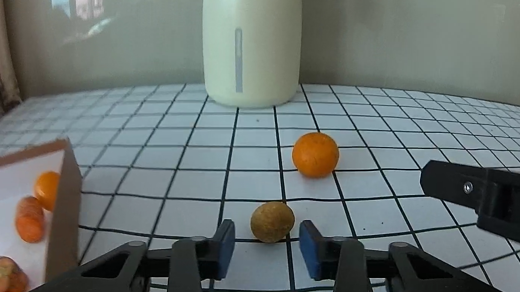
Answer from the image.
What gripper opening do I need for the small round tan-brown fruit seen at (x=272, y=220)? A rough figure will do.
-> 3 centimeters
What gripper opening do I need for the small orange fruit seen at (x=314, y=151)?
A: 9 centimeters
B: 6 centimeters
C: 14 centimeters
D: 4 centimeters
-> D
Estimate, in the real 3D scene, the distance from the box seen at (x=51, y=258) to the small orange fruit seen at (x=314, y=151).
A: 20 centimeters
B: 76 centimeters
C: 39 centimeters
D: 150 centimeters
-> A
